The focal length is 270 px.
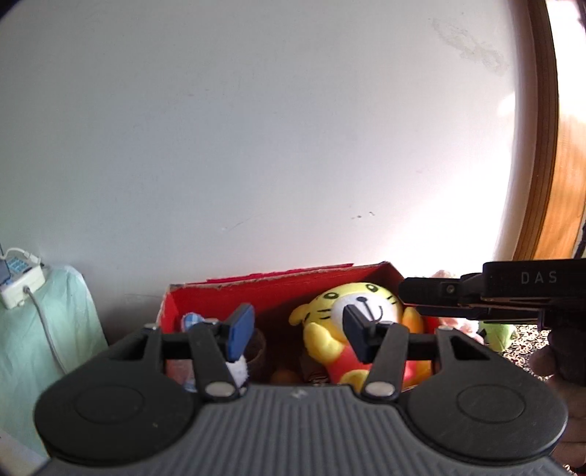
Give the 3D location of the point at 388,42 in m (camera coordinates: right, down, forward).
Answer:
(0.137, -0.315, 0.319)

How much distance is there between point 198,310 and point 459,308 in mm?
307

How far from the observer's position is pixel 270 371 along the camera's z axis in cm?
33.2

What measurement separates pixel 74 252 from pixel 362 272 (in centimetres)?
49.9

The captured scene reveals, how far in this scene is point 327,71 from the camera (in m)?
0.334

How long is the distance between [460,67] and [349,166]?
0.293m

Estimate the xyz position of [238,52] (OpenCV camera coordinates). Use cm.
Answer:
(-8.5, -26.8, 30.2)

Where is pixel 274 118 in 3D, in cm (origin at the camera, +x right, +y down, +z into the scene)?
(-3.5, -17.9, 35.4)

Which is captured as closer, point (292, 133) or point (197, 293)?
point (197, 293)

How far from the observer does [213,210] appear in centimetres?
39.7

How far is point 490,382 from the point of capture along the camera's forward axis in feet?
0.180

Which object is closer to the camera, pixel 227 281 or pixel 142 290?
pixel 227 281

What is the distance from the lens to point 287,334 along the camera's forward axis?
392 mm

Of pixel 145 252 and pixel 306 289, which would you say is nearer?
pixel 306 289

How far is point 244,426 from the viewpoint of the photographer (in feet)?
0.158

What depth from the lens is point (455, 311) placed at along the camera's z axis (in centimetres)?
16.2

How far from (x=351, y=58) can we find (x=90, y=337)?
0.616 metres

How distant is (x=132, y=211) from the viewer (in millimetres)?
370

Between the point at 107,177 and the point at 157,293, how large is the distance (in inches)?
8.76

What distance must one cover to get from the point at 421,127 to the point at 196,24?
387 millimetres

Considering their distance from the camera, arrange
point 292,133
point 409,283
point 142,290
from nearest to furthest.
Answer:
point 409,283 < point 292,133 < point 142,290

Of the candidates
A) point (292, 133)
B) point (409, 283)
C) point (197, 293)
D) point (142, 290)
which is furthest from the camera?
point (142, 290)

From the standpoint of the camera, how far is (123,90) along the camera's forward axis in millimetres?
287
